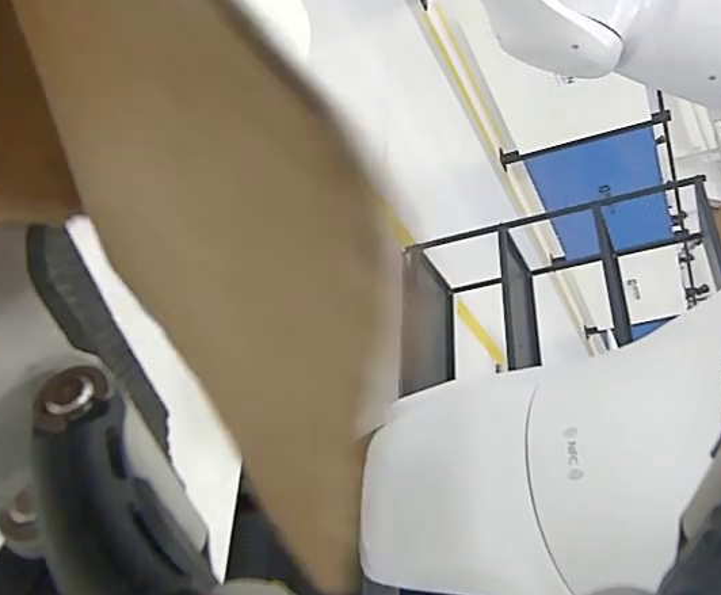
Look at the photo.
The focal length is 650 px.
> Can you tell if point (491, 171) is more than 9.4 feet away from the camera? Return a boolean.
true
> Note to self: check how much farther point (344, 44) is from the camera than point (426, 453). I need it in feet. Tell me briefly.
Around 5.9 feet deeper.
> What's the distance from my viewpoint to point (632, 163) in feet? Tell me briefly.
Roughly 12.0 feet.
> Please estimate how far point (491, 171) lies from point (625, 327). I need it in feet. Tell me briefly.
Roughly 6.5 feet in a straight line.
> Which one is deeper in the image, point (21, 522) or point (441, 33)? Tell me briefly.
Farther: point (441, 33)
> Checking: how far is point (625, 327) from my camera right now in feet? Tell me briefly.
Roughly 6.6 feet.
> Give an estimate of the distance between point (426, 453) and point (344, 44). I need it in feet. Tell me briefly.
6.9 feet
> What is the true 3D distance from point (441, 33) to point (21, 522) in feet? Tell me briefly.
That's roughly 12.5 feet.
